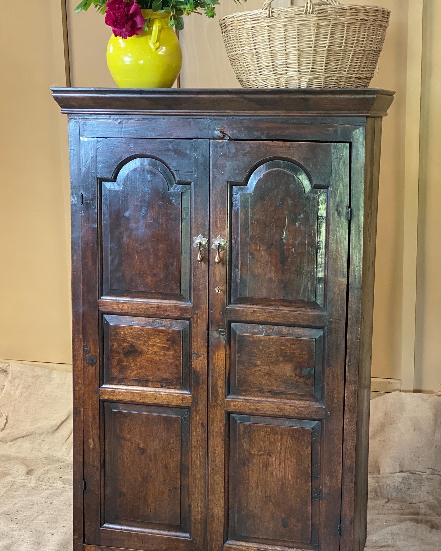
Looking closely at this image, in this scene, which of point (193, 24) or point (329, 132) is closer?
point (329, 132)

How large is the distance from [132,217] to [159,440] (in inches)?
29.2

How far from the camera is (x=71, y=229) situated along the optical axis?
2.24 m

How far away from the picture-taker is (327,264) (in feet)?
6.92

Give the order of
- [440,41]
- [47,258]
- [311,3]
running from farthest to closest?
[47,258] > [440,41] > [311,3]

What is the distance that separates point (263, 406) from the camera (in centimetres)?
221

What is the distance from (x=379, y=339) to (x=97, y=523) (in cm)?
153

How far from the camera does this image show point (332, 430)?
7.13 ft

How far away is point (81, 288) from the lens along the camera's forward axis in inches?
90.9

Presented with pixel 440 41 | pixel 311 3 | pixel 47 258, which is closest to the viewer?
pixel 311 3

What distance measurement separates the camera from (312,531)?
2.24m

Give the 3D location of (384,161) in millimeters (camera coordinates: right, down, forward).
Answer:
(733, -509, 3106)

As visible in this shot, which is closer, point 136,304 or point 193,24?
point 136,304

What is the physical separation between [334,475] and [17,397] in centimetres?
197

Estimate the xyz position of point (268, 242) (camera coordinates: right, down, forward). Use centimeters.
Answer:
(15, -10, 214)

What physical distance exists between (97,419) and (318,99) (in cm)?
125

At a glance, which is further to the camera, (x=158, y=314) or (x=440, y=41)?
(x=440, y=41)

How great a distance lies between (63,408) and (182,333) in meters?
1.50

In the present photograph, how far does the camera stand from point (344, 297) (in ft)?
6.90

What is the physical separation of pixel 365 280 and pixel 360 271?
10 cm

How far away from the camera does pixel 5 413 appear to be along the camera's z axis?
355 cm

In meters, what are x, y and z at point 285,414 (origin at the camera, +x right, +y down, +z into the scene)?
(0.21, 0.44, 2.20)

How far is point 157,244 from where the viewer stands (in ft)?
7.33
